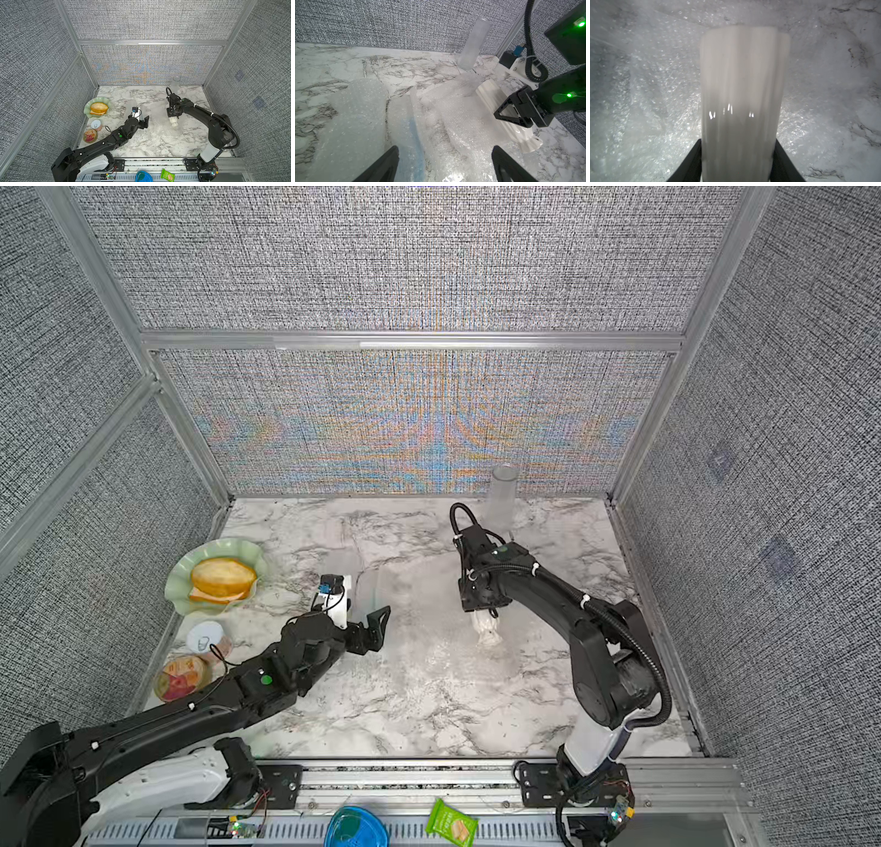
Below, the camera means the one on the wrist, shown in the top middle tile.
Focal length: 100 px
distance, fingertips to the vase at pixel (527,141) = 22.7 centimeters
